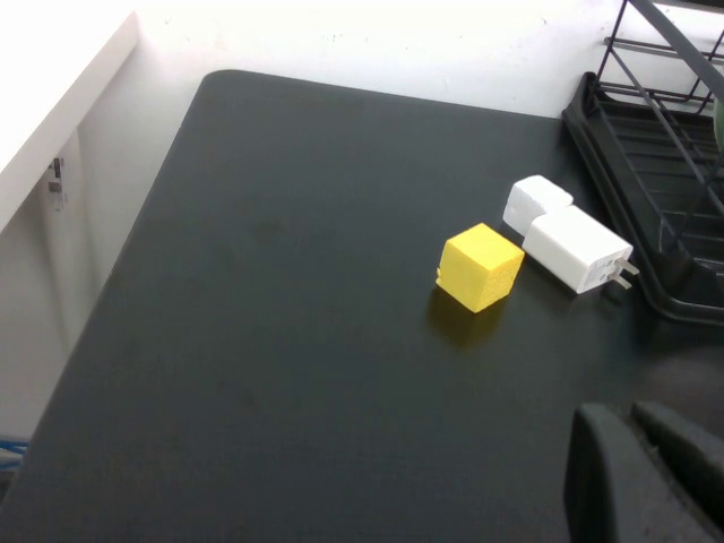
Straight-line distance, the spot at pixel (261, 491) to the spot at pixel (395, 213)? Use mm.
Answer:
256 millimeters.
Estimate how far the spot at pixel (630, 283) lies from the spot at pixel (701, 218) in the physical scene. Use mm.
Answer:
119 millimeters.
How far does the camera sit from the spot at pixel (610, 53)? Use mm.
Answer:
673 millimeters.
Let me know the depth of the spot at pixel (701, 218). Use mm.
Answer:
554 millimeters.
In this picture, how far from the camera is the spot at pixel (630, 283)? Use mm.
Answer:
487 millimeters.
